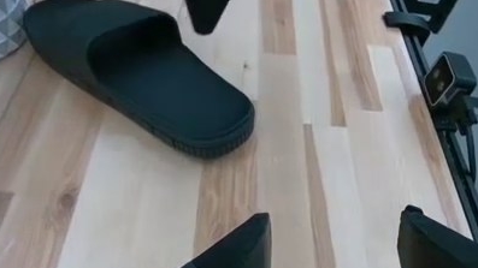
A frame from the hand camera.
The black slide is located 288 mm from the end effector's fingertips.
